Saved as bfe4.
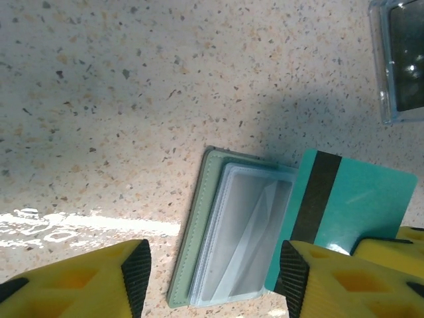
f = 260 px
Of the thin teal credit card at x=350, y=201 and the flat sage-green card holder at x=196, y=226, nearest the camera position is the thin teal credit card.
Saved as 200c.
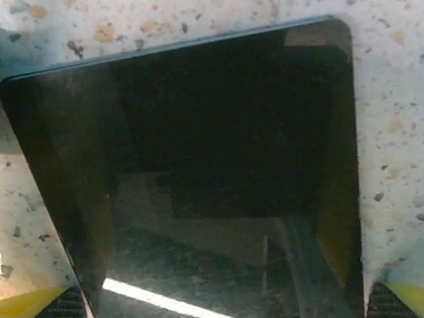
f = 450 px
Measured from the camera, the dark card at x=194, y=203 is 8 cm away.
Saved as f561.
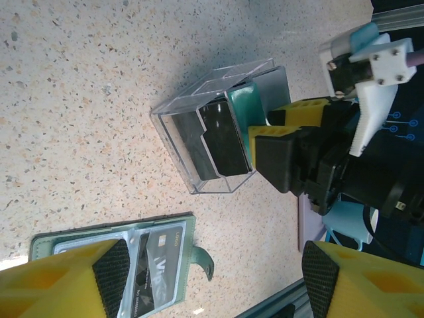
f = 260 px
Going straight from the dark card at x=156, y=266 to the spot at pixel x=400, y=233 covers 66 cm.
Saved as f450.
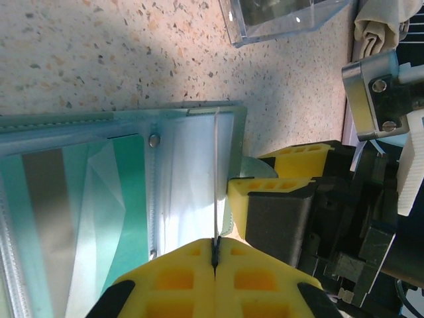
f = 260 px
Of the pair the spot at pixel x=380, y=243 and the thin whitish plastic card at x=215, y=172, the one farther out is the thin whitish plastic card at x=215, y=172.
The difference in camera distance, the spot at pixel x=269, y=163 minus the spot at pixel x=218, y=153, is 3 cm.
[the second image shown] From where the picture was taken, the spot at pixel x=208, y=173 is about 7 cm away.
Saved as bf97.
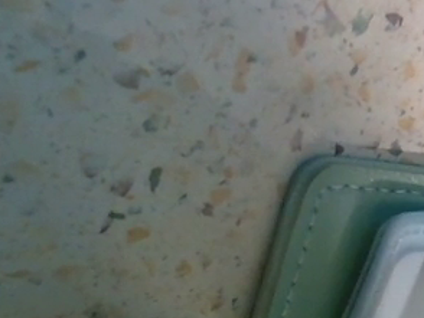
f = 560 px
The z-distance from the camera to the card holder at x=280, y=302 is 8 cm.
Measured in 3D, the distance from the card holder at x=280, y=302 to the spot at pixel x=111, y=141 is 3 cm.
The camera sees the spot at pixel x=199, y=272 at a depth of 8 cm.
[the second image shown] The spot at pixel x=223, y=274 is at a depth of 9 cm.
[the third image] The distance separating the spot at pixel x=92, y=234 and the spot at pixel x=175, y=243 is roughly 9 cm.
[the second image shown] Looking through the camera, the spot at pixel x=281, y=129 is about 7 cm away.
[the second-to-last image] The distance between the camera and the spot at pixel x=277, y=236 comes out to 15 cm.
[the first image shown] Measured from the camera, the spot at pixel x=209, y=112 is 15 cm away.
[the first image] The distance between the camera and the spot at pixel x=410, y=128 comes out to 27 cm.
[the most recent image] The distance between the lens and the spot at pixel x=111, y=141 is 6 cm.
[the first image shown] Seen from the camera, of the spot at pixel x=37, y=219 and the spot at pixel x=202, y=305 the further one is the spot at pixel x=202, y=305.
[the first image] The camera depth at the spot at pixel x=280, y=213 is 19 cm.
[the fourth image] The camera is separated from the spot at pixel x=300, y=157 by 19 cm.
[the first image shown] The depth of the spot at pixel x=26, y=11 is 10 cm.
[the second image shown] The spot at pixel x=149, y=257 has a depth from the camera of 8 cm.
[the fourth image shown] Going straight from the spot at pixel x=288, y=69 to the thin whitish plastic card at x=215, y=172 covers 12 cm.
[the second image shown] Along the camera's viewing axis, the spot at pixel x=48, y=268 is 9 cm out.
